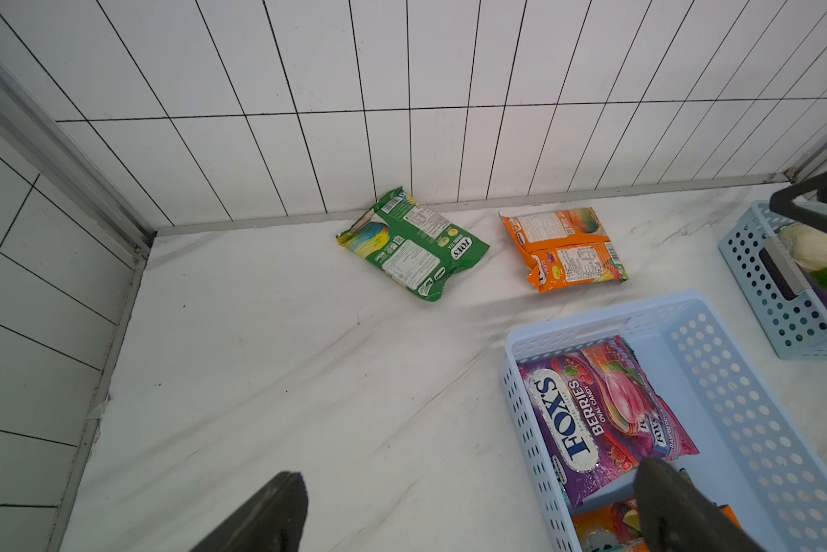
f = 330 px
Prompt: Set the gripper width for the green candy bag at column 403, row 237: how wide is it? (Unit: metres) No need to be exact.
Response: Something like 0.16 m.

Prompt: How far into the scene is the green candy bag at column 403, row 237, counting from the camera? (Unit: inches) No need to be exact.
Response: About 18 in.

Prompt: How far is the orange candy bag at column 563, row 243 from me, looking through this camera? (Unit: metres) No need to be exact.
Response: That's 0.47 m.

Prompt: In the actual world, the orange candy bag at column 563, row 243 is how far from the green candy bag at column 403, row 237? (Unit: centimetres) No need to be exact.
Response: approx 23 cm

